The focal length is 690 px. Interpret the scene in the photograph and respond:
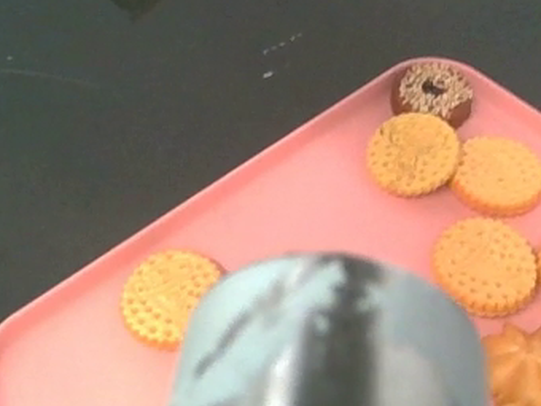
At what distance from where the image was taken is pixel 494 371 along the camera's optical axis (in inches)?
11.09

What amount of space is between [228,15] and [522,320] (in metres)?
0.261

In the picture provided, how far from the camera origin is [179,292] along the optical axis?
30.8 centimetres

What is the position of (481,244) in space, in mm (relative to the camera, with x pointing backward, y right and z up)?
(-319, 97, -19)

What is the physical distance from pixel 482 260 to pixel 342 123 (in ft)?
0.361

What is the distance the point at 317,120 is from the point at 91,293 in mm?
145

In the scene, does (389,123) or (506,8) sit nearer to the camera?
(389,123)

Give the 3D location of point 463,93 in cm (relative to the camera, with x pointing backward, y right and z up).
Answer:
(-37.0, 10.5, 6.0)

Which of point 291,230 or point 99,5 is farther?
point 99,5

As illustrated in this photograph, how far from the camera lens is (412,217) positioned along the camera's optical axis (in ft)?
1.116

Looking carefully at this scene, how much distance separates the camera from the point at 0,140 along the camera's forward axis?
38.1cm

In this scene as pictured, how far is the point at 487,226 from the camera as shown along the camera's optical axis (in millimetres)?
324

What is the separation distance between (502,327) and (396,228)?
0.218 ft

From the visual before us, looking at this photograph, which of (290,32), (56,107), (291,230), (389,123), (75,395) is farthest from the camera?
(290,32)

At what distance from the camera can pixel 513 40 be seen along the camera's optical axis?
0.422 meters

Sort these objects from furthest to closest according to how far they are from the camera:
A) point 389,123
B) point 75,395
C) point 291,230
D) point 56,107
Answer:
point 56,107 > point 389,123 > point 291,230 > point 75,395

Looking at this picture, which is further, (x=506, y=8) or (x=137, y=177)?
(x=506, y=8)

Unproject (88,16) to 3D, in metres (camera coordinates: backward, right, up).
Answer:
(-0.447, -0.120, 0.123)

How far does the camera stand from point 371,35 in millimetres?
428

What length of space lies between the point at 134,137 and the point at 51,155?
0.149 feet

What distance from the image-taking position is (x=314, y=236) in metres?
0.336

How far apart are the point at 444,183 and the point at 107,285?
173 millimetres

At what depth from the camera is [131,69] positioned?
1.362 feet
